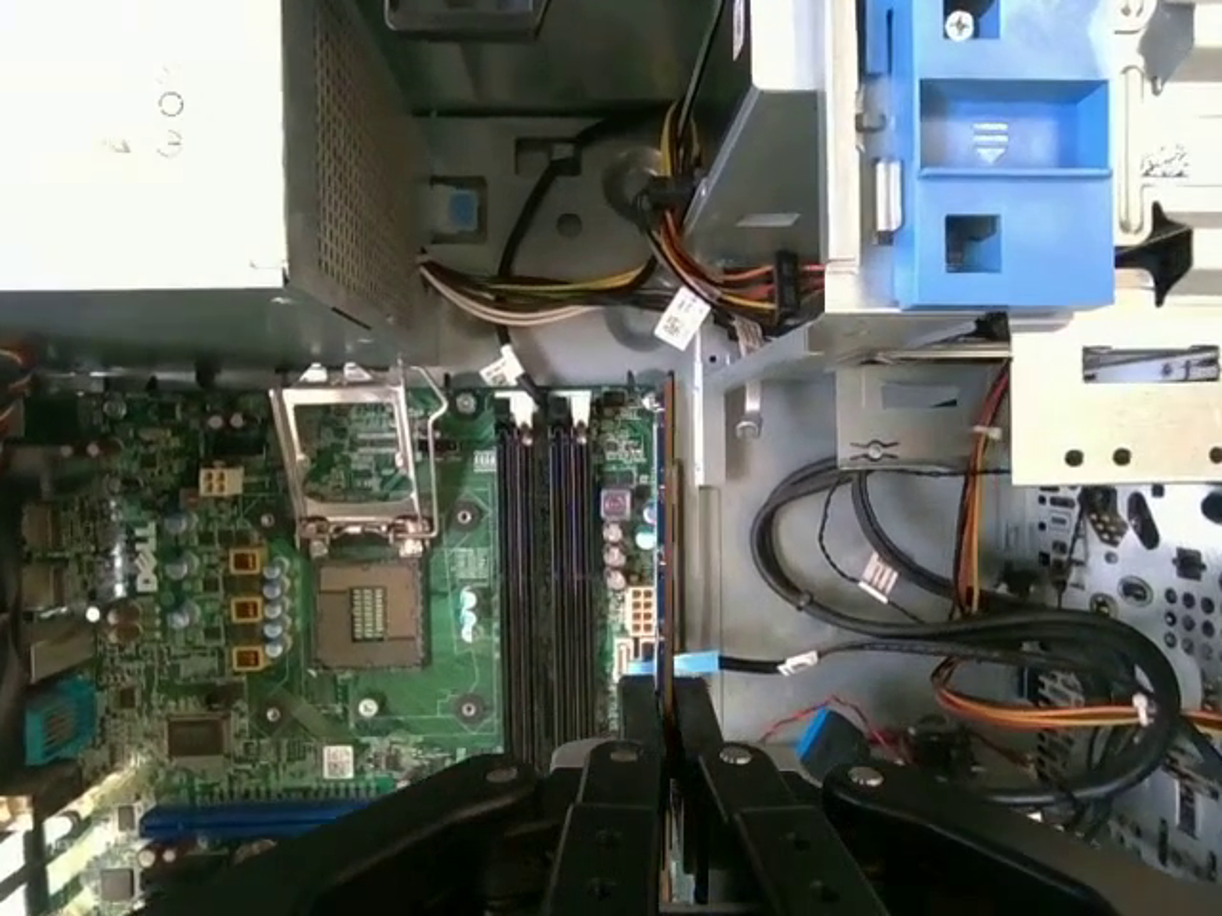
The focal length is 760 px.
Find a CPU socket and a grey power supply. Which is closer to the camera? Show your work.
CPU socket: at (365, 611), depth ≈ 28.8 cm
Grey power supply: at (134, 155), depth ≈ 14.4 cm
Compare the depths: 14.4 < 28.8
Closer to the camera: grey power supply
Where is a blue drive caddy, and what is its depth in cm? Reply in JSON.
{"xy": [984, 155], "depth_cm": 14.5}
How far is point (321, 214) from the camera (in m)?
0.17
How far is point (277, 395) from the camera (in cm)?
26.0
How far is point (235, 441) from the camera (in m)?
0.28
